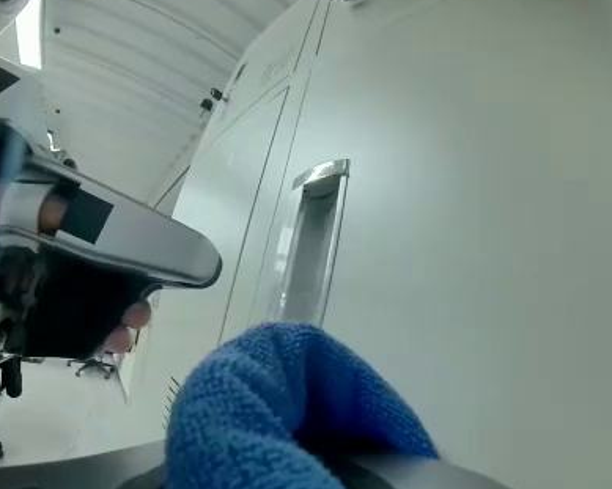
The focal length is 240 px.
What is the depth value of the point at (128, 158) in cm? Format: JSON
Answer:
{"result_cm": 278.9}
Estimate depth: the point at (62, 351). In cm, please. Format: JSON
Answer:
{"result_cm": 7.4}
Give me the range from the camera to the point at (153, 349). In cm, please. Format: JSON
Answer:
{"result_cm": 25.2}
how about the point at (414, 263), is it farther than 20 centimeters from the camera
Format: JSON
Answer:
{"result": false}
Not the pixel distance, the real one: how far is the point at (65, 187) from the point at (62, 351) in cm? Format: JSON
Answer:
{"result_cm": 8.3}
